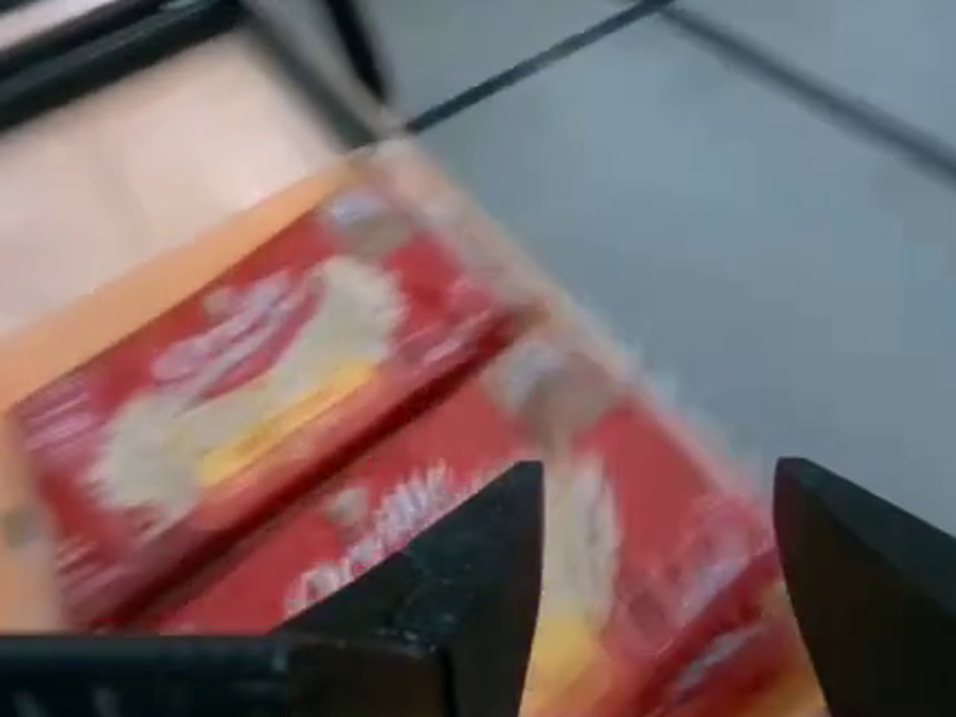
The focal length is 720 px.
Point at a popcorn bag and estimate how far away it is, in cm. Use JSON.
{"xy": [178, 437], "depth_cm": 22.8}
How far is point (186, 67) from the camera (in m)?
0.478
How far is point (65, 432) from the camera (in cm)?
23.6
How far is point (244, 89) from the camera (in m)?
0.452
